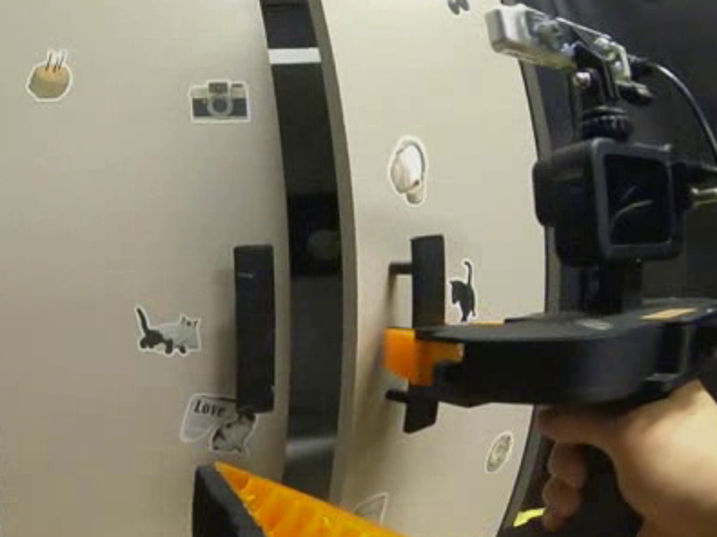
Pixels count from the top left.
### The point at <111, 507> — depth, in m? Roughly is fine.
0.45

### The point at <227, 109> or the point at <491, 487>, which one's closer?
point at <227, 109>

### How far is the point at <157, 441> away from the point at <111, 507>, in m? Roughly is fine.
0.08

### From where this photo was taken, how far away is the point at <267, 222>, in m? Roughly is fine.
0.47

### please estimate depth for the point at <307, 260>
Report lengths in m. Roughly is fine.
0.48

